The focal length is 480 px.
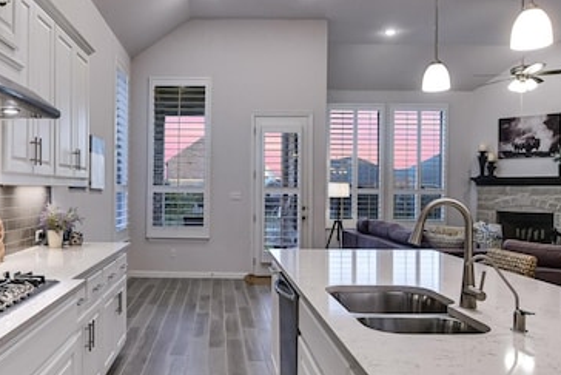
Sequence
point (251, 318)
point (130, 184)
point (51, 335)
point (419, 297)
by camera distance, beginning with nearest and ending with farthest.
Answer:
point (51, 335) → point (419, 297) → point (251, 318) → point (130, 184)

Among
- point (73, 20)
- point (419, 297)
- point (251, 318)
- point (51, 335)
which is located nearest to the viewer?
point (51, 335)

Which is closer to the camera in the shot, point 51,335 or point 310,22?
point 51,335

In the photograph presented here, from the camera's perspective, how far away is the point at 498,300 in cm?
195

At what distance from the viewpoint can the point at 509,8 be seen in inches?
271

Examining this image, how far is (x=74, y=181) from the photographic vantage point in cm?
311

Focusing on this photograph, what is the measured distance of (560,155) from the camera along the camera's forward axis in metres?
8.66

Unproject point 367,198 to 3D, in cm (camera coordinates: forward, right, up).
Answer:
(924, 157, -20)

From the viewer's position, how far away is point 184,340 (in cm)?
400

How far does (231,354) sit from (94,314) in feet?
4.81

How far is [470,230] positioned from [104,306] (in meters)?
2.08

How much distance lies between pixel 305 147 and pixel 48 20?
470 centimetres

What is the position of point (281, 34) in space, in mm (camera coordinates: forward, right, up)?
(6988, -23, 2208)

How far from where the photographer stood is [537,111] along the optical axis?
29.2 ft

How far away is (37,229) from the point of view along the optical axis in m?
3.15

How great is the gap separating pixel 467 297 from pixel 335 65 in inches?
291

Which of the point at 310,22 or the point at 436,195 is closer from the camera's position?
the point at 310,22

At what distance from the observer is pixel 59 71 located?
277 cm

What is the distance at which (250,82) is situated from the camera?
22.7 feet

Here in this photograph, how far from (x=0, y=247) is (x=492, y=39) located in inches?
316

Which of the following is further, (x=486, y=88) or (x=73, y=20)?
(x=486, y=88)

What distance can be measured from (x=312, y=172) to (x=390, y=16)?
2442 millimetres

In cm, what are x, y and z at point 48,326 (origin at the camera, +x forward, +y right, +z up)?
(169, -88, -52)
